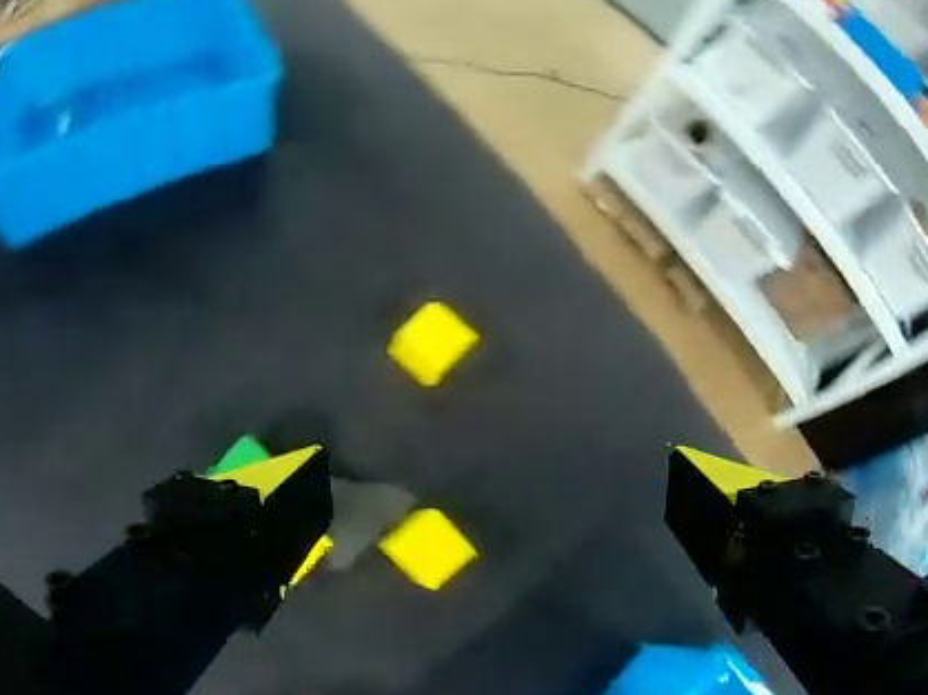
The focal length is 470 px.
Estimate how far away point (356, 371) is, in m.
0.25
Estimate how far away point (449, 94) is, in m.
1.57
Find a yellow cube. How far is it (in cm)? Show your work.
Pixel: (436, 338)
Opposite edges: (409, 321), (454, 364)
Size in pixels = sqrt((454 - 409)^2 + (364 - 321)^2) = 62 px
Physical size: about 3.4 cm
Distance = focal length * physical size / size in pixels = 470 * 3.4 / 62 = 25.8 cm
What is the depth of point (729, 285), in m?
1.37
